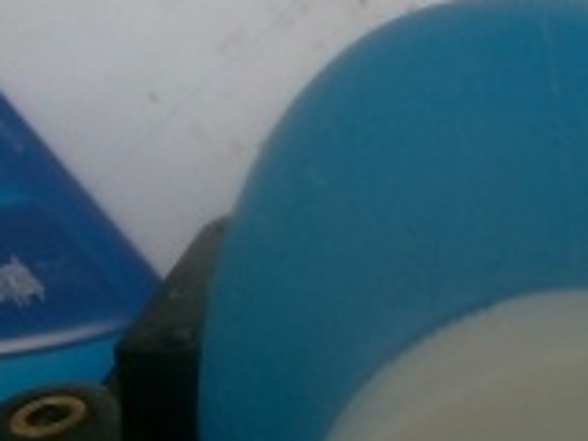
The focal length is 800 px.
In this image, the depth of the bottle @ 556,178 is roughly 3.1in.
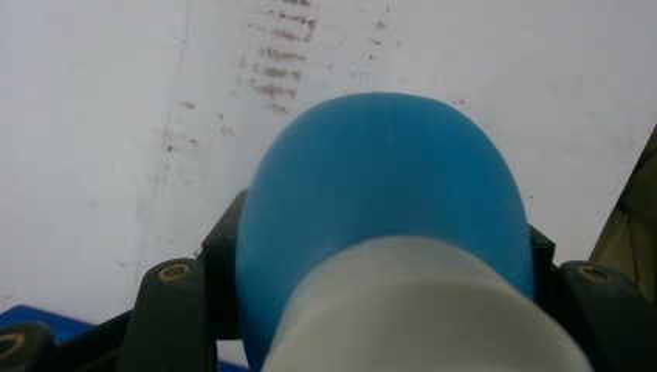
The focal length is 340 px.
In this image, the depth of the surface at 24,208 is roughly 9.4in.
